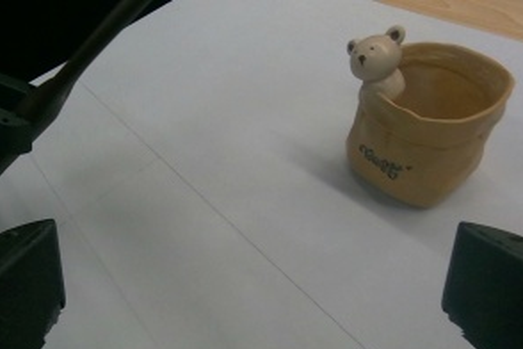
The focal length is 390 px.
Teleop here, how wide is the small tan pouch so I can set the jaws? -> 6.9cm wide.
